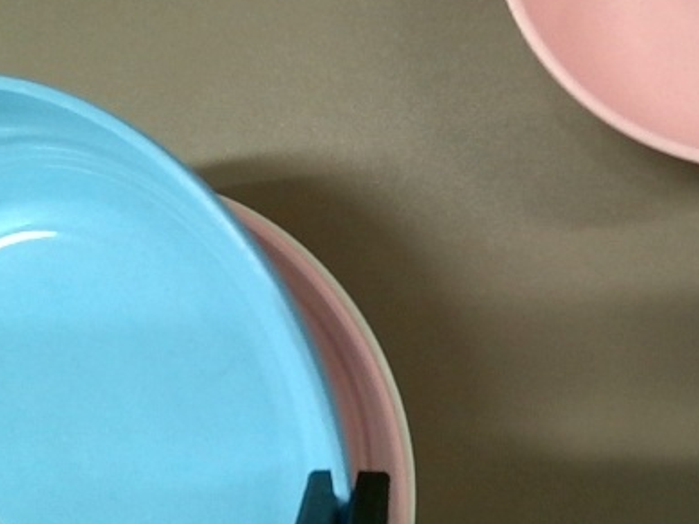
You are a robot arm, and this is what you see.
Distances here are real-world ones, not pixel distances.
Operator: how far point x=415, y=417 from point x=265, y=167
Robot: Best guess: 0.102m.
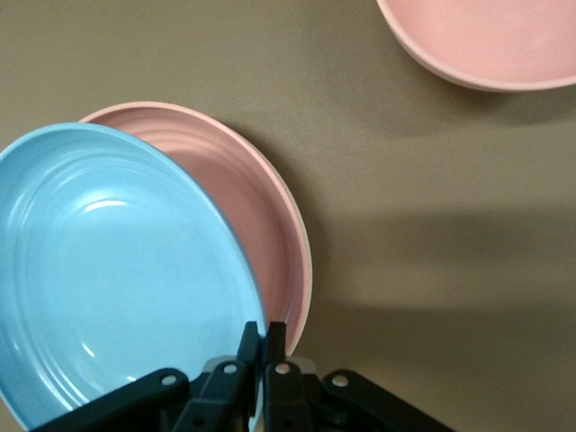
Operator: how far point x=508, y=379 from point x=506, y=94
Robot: Best guess: 0.164m.
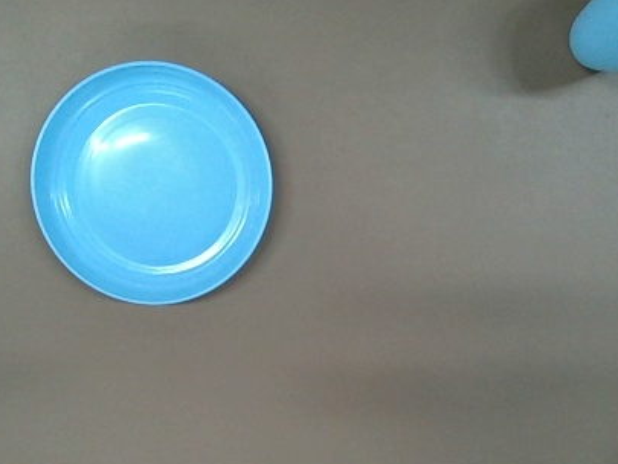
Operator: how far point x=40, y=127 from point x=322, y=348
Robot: Best guess: 0.312m.
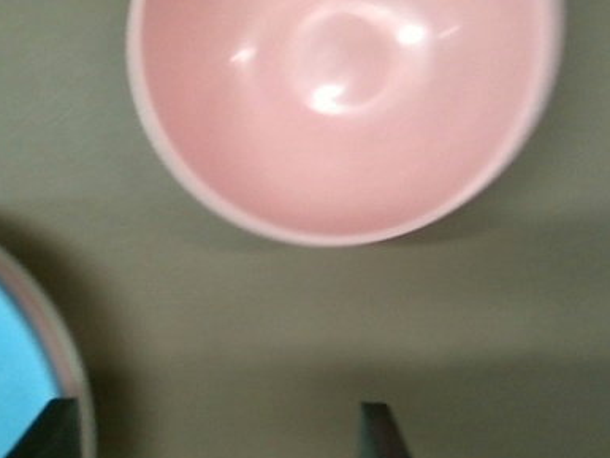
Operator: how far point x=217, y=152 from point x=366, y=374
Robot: Best guess: 0.110m.
